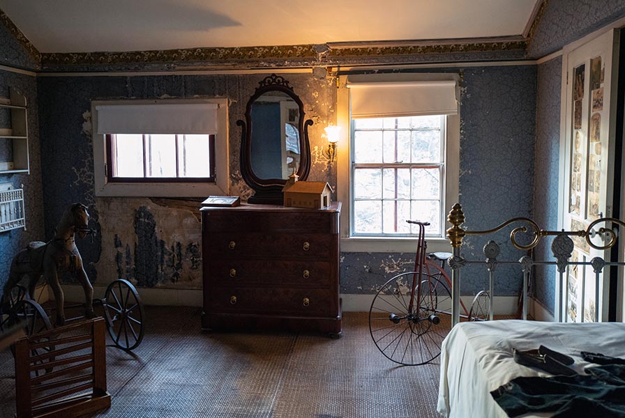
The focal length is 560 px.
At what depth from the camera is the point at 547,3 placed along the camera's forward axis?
15.9 feet

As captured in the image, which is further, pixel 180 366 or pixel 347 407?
pixel 180 366

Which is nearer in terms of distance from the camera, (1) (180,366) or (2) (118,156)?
(1) (180,366)

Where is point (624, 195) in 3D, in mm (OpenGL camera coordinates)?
(2189, 95, -3898)

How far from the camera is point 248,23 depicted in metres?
5.34

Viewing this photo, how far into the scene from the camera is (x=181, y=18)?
17.5ft

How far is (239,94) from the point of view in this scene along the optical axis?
5867mm

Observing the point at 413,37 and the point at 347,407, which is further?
the point at 413,37

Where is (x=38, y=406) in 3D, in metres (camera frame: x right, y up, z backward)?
(-1.83, -1.32, -3.71)

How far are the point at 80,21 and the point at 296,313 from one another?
139 inches

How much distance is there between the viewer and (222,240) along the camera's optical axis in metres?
5.27

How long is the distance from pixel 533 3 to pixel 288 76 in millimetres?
2413

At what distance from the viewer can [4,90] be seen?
18.5 ft

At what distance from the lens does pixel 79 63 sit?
6.01 meters

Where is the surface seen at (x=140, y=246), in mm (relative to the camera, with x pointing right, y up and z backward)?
(-1922, -425, -6215)

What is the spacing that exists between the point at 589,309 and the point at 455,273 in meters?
1.72

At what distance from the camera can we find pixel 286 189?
5.27 m

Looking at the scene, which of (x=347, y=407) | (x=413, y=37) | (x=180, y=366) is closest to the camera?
(x=347, y=407)

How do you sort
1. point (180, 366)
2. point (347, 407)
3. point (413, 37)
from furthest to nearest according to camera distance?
point (413, 37) > point (180, 366) > point (347, 407)

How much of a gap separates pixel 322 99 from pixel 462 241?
2078 millimetres

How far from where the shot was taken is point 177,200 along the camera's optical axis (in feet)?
20.0

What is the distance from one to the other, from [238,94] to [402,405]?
3546 mm

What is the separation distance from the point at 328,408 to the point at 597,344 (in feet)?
6.16
